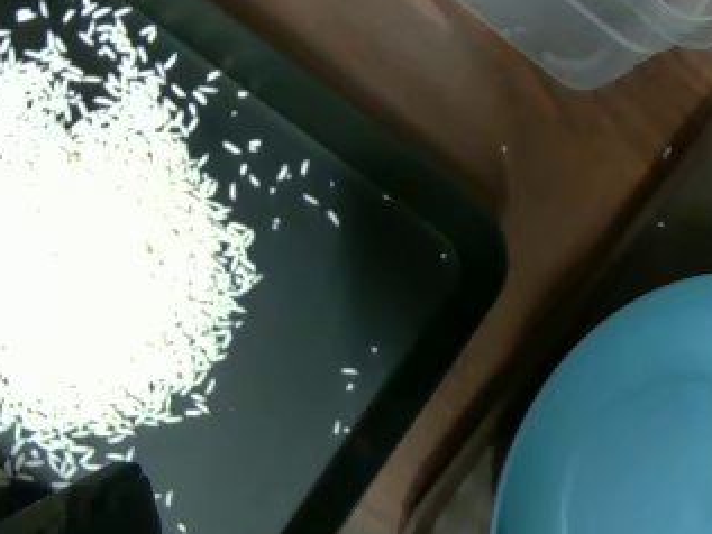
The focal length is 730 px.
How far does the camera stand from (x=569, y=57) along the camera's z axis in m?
0.291

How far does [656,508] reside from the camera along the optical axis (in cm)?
29.2

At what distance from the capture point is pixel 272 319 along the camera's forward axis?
290mm

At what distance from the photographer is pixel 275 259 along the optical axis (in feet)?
0.957

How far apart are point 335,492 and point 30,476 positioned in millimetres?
105

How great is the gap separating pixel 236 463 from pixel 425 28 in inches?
7.45

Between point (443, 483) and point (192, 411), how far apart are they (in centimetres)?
9.9

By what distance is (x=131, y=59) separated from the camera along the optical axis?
29.2 centimetres

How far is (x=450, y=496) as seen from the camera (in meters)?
0.290

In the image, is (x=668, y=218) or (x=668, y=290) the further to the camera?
(x=668, y=218)

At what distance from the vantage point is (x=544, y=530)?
0.286 meters

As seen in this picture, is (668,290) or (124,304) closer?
(668,290)

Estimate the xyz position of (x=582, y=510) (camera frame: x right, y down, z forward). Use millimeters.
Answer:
(92, 100, 289)

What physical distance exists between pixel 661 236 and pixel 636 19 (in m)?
0.112

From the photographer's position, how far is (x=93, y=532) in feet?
0.291

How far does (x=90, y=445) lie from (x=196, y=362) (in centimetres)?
4.5

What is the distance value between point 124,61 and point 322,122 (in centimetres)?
7.6

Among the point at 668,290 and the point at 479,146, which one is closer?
the point at 668,290

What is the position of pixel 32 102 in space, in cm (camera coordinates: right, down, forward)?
(-11.5, -6.0, 28.9)

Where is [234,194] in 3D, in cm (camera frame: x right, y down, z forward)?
(-4.5, -2.8, 29.2)

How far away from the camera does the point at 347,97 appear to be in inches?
11.81
